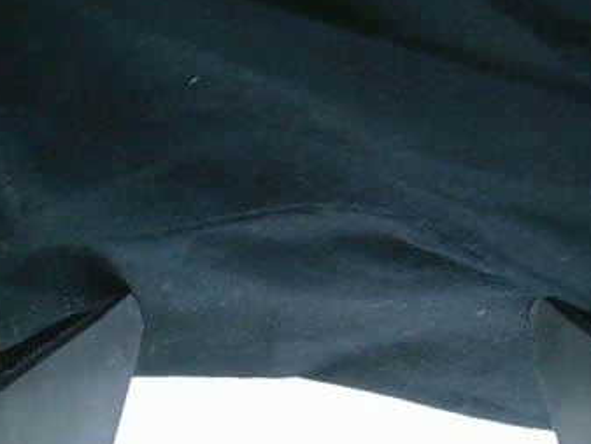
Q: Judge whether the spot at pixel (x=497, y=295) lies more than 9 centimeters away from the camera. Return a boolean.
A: True
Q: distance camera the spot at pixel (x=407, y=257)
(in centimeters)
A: Its depth is about 12.9 centimeters.
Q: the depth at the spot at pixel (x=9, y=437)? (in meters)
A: I'd say 0.095 meters.
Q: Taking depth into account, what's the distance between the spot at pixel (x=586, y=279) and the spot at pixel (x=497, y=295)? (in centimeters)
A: My estimate is 1.9 centimeters.
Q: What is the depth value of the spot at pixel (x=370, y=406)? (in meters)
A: Close to 0.195 meters.
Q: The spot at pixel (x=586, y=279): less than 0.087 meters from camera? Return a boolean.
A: False
